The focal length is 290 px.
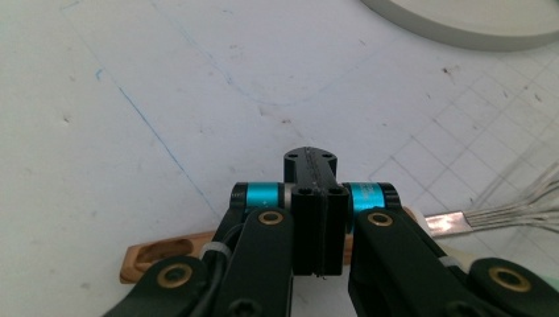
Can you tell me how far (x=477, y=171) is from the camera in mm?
154

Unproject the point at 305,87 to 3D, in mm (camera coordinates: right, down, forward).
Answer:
(16, -42, 173)

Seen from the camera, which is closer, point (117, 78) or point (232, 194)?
point (232, 194)

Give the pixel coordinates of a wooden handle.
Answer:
(158,254)

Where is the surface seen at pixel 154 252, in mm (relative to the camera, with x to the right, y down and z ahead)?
(-42, 33, 98)

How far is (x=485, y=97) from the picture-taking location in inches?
7.00

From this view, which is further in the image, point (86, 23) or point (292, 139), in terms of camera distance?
point (86, 23)

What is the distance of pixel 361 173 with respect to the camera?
0.150 meters

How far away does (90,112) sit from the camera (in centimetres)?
15.8

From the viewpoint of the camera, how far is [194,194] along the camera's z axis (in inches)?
5.53

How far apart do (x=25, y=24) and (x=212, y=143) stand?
0.508 ft

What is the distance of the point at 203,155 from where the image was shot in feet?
0.493

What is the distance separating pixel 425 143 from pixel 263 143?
0.091m

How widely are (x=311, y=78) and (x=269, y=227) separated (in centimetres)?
12.9

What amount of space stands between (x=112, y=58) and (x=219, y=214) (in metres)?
0.122

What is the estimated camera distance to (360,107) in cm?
16.9

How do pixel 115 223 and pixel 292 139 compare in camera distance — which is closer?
pixel 115 223

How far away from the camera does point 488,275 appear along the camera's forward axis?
54 millimetres
